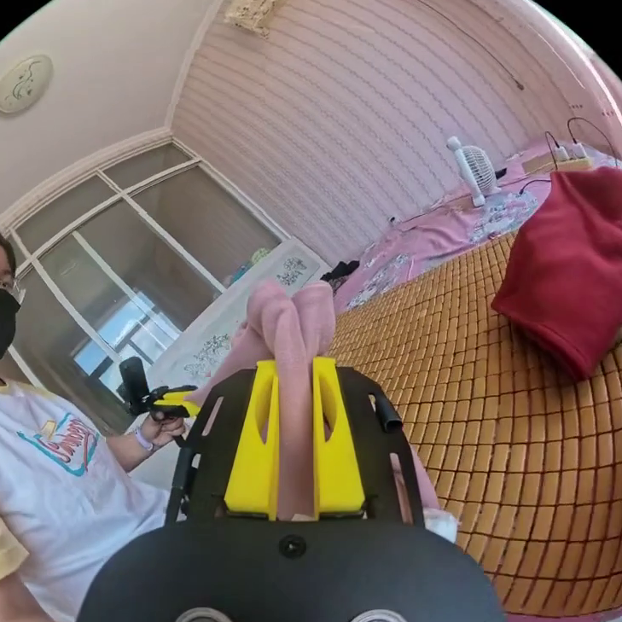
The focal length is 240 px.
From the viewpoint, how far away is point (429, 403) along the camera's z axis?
0.410 metres

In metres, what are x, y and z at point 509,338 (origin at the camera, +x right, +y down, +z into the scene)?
(0.387, 0.033, 0.376)

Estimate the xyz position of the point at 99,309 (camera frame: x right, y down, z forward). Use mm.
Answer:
(-1643, -96, 1443)

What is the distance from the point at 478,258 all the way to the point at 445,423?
1.860 ft

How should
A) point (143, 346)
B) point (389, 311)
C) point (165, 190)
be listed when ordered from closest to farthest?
point (389, 311)
point (143, 346)
point (165, 190)

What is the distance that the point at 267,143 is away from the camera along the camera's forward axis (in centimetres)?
198.7

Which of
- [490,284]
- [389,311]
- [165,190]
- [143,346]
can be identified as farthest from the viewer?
[165,190]

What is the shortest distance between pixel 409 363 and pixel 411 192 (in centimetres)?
174.1

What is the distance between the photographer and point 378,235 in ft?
7.049

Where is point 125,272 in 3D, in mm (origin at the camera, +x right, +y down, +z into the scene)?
(-1517, -389, 1643)

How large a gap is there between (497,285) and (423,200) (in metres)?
1.566

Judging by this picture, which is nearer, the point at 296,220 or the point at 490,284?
the point at 490,284

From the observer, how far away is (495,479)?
21.3cm

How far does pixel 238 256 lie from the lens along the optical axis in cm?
230.4

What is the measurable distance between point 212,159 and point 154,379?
2.369m

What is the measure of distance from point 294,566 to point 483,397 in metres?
0.434

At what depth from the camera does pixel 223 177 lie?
2.428 meters

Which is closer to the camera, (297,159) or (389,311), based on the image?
(389,311)

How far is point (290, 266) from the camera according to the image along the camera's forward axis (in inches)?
92.39

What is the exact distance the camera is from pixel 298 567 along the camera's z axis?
0.099ft

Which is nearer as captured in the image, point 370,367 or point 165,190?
point 370,367

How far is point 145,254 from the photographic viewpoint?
1780 mm

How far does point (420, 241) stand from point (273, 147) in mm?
1667
